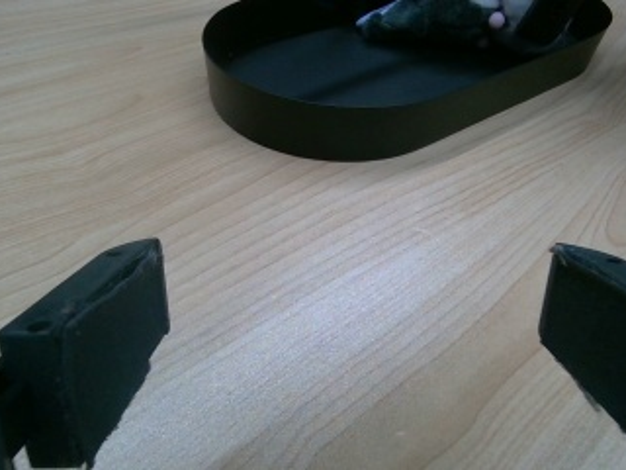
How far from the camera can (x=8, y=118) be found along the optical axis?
22.9cm

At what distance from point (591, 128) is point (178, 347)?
0.826 feet

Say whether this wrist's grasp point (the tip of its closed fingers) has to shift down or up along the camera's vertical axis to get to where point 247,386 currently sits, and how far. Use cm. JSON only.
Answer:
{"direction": "down", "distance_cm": 4.1}

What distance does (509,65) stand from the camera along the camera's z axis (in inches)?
11.54

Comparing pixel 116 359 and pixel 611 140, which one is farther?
pixel 611 140

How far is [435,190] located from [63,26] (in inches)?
11.62

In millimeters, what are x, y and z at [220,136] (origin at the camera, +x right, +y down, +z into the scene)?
(-49, -52, 225)

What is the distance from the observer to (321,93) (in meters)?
0.26

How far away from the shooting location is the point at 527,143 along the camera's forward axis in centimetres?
23.2

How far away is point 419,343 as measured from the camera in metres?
0.15

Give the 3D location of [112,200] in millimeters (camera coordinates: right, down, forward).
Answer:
(-90, -15, 190)

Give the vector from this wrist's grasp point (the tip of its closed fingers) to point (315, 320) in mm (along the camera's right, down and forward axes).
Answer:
(-8, 23, 40)

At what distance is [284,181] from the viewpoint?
0.20 metres

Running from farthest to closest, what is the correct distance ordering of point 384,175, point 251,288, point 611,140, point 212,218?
point 611,140
point 384,175
point 212,218
point 251,288

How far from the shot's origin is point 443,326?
0.15 m

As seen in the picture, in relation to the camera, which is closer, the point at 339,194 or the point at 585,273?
the point at 585,273

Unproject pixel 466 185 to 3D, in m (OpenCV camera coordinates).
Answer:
(0.074, -0.024, 0.206)

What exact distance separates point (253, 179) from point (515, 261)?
0.12 meters

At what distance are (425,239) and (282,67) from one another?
0.16 m

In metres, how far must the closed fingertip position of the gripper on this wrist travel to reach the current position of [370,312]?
0.05

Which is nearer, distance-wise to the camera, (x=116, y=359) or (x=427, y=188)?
(x=116, y=359)

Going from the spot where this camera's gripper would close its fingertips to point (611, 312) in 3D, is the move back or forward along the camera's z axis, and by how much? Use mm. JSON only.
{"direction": "back", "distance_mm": 39}

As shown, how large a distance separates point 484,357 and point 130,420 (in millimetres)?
116

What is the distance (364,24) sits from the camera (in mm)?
306

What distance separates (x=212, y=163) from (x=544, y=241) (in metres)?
0.16

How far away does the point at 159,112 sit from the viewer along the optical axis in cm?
23.8

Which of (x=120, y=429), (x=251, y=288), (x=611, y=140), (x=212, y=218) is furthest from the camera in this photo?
(x=611, y=140)
